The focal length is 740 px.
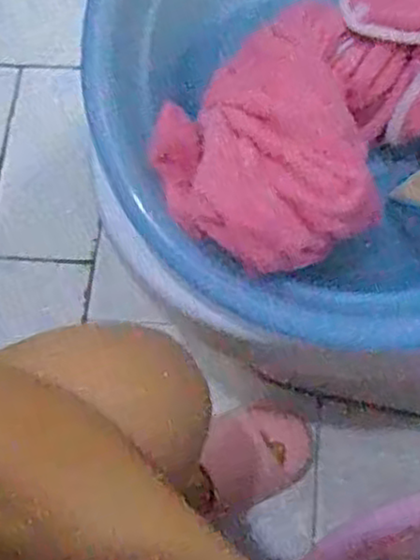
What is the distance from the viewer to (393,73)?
0.51m

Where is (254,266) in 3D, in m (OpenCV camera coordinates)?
(0.030, -0.009, 0.489)

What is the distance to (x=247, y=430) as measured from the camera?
0.83m

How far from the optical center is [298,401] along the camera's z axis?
2.739ft

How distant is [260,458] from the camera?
830mm

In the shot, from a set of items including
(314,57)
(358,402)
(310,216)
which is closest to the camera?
(310,216)

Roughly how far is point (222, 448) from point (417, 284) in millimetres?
399

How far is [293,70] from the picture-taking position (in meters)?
0.49

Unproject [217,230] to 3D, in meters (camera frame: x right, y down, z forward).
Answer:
(0.005, -0.031, 0.475)

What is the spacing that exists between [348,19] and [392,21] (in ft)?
0.10

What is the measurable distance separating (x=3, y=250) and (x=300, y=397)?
1.434 feet

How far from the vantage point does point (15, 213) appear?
99.8 centimetres

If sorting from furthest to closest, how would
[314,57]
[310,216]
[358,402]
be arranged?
[358,402]
[314,57]
[310,216]

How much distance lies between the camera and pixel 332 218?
468 mm

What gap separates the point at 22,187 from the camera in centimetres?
101.6

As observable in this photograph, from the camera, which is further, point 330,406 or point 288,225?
point 330,406

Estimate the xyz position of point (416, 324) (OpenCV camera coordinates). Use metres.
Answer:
(0.144, 0.031, 0.504)

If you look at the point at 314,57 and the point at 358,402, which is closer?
the point at 314,57

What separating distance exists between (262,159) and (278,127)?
2.4 centimetres

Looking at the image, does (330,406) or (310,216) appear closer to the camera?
(310,216)

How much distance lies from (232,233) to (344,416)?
429 millimetres

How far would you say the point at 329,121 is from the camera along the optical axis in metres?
0.49

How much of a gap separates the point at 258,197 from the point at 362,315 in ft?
0.38
